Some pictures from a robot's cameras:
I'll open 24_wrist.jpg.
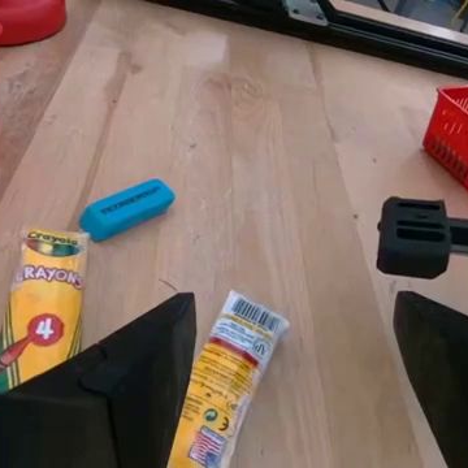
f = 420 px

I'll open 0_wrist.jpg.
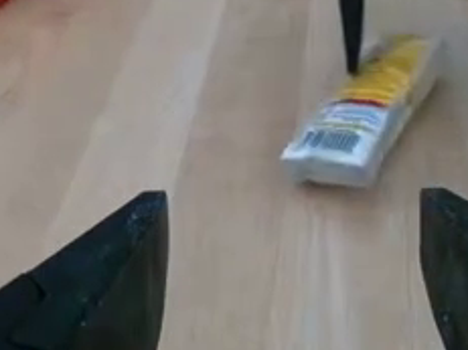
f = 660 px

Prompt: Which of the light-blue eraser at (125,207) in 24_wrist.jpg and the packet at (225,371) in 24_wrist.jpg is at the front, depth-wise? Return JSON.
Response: {"result": "packet"}

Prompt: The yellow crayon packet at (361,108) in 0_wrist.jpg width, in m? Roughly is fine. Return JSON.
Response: {"result_m": 0.03}

